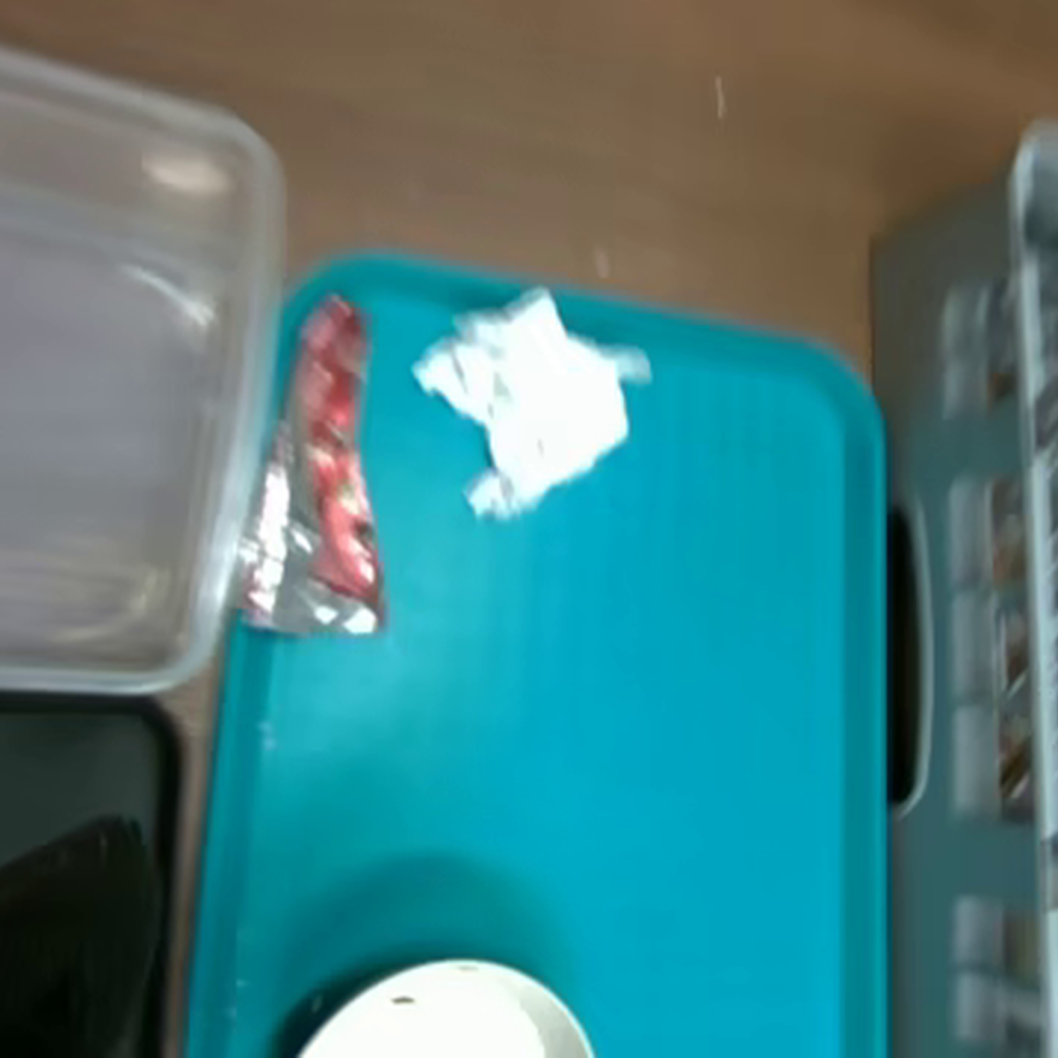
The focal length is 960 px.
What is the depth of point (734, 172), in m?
0.514
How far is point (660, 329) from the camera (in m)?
0.466
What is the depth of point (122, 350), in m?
0.378
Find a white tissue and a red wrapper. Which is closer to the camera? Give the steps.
White tissue: pixel (530, 412), depth: about 41.9 cm
Red wrapper: pixel (326, 483), depth: about 38.1 cm
Compare the depths: 38.1 < 41.9
Closer: red wrapper
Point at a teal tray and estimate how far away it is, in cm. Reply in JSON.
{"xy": [675, 737], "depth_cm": 44.6}
